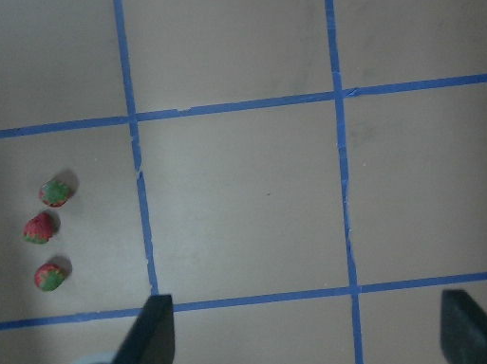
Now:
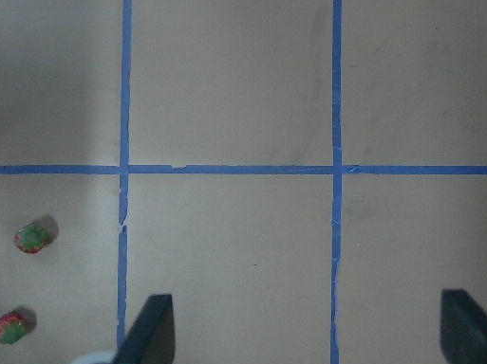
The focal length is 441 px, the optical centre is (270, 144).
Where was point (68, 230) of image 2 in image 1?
[88, 181]
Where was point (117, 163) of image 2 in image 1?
[124, 113]
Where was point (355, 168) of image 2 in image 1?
[355, 91]
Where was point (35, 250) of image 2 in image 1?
[60, 204]
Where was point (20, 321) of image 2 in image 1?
[57, 270]
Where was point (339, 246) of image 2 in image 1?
[347, 168]
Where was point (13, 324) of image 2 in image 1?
[51, 273]
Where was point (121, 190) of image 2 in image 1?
[132, 138]
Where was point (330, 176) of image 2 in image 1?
[332, 102]
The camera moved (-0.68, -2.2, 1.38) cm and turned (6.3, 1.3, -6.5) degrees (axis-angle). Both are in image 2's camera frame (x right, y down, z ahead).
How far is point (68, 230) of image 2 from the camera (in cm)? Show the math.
In image 1: (88, 181)
Lens distortion: small
Corrected for the turn = (88, 181) rotated by (-6.3, -1.3, 6.5) degrees = (68, 209)
Disparity in y = 209 - 230 = -21 px
Pixels from centre = 209 - 144 = 65 px
Depth = (focal length * move down - pixels from centre * move ahead) / disparity = (441 * (-2.2) - 65 * 1.38) / (-21) = (-970.2 - 89.7) / (-21) = -1059.9 / (-21) = 50.5 cm
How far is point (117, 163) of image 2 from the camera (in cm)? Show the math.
In image 1: (124, 113)
Lens distortion: small
Corrected for the turn = (124, 113) rotated by (-6.3, -1.3, 6.5) degrees = (115, 144)
Disparity in y = 144 - 163 = -19 px
Pixels from centre = 144 - 144 = 0 px
Depth = (focal length * move down - pixels from centre * move ahead) / disparity = (441 * (-2.2) - 0 * 1.38) / (-19) = (-970.2 - 0) / (-19) = -970.2 / (-19) = 51.1 cm
